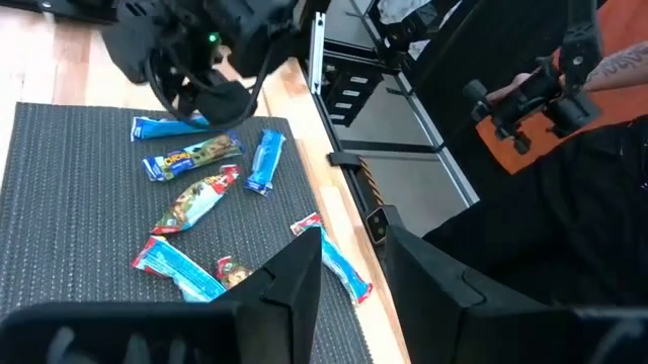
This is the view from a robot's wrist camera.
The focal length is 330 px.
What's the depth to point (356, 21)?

approx. 293.6 cm

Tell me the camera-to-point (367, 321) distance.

approx. 42.6 cm

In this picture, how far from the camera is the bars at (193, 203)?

approx. 39.4 cm

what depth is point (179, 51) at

approx. 31.4 cm

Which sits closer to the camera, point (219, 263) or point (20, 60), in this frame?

point (219, 263)

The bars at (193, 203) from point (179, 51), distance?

approx. 17.3 cm

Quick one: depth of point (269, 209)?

approx. 46.1 cm

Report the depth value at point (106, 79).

approx. 47.3 cm

